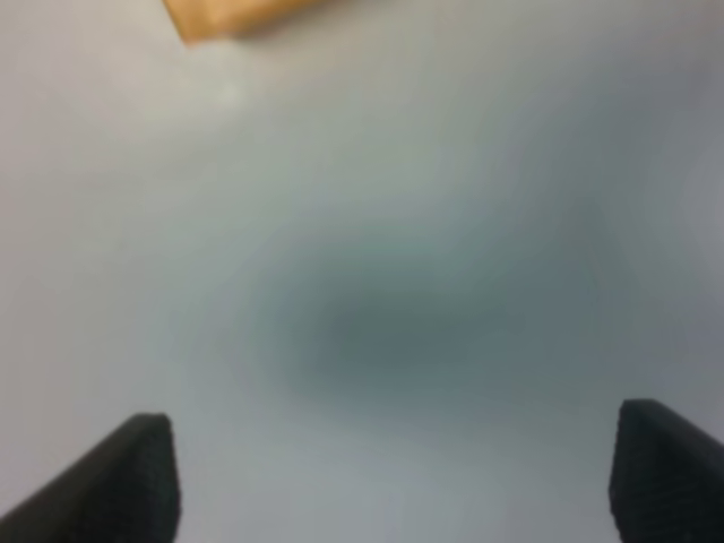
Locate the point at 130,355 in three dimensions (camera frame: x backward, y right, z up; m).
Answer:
(-0.202, -0.068, -0.024)

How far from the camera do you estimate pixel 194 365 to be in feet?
0.668

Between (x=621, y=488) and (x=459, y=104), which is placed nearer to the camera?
(x=621, y=488)

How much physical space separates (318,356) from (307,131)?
66mm

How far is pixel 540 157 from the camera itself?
0.189 meters

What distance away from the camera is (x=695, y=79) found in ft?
0.606

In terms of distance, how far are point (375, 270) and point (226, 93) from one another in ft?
0.206

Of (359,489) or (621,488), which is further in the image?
(359,489)

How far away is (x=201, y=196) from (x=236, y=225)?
0.012 metres

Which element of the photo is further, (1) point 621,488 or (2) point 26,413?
(2) point 26,413

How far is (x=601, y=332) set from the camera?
20.4 centimetres

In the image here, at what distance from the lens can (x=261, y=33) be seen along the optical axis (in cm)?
18.1

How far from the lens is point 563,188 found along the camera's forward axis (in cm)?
19.1

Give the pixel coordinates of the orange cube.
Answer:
(227,15)

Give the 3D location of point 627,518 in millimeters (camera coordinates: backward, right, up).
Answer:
(-114, 43, -40)

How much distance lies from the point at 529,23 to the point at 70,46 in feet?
0.394

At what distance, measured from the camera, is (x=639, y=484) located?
0.357ft

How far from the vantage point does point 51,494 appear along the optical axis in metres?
0.090
